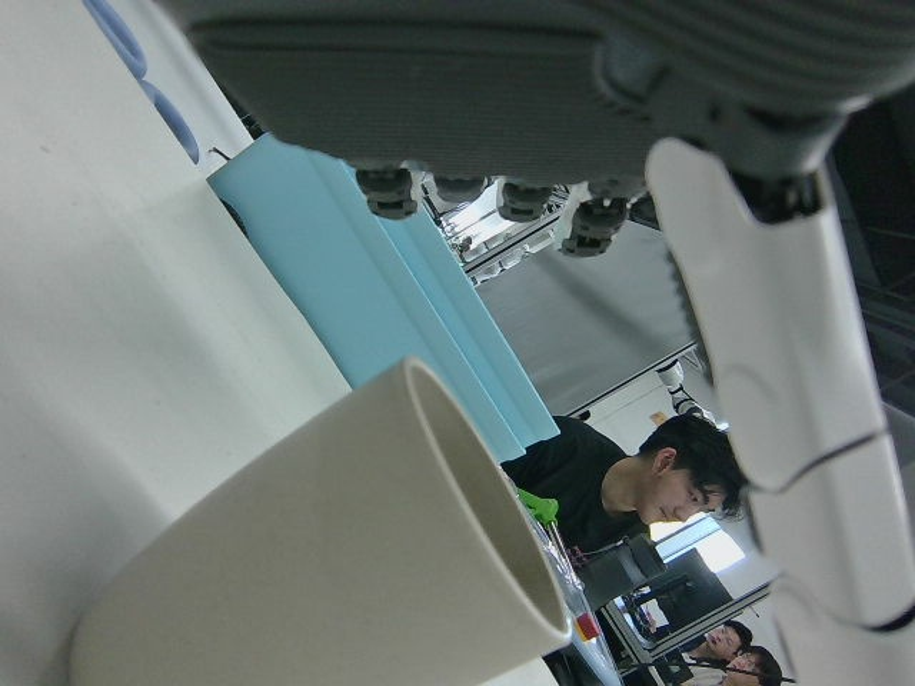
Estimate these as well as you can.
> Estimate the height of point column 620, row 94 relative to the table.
around 15.5 cm
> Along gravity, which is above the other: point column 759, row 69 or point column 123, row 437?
point column 759, row 69
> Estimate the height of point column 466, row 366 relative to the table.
around 8.4 cm
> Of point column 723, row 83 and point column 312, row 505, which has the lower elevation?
point column 312, row 505
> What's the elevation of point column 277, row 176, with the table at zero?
around 4.0 cm
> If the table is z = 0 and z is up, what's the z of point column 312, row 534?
around 7.5 cm
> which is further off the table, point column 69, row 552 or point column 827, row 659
point column 827, row 659
